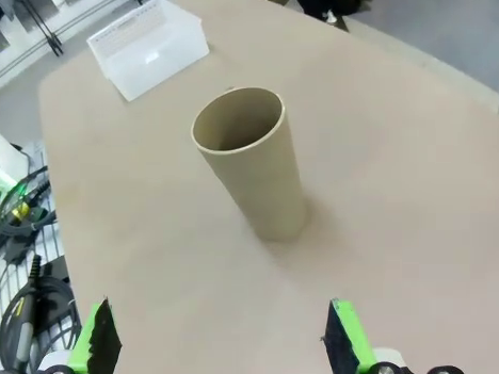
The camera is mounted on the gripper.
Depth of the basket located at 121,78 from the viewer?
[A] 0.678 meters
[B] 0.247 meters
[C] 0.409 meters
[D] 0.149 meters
[A]
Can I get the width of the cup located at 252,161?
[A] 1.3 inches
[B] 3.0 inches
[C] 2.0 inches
[B]
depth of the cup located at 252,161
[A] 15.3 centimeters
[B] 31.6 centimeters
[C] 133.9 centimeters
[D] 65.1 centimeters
[B]
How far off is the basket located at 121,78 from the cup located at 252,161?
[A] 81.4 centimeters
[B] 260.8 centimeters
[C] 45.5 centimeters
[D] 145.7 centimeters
[C]
